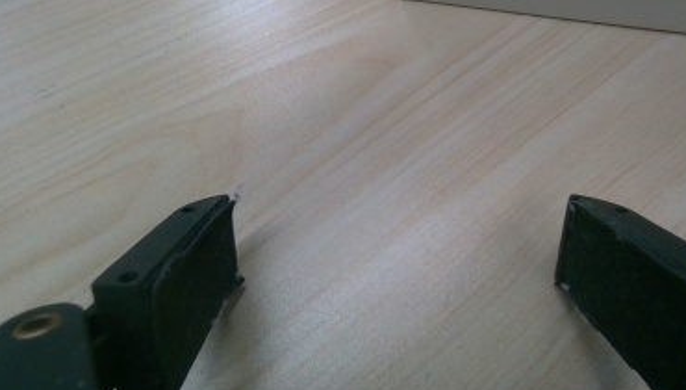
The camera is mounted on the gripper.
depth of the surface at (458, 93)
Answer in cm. 13.5 cm
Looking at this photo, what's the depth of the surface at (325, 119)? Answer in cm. 13.1 cm
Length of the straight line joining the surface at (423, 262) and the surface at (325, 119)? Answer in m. 0.056 m
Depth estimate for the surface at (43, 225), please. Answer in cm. 11.7 cm
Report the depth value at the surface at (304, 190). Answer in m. 0.120 m
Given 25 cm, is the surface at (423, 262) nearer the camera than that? yes
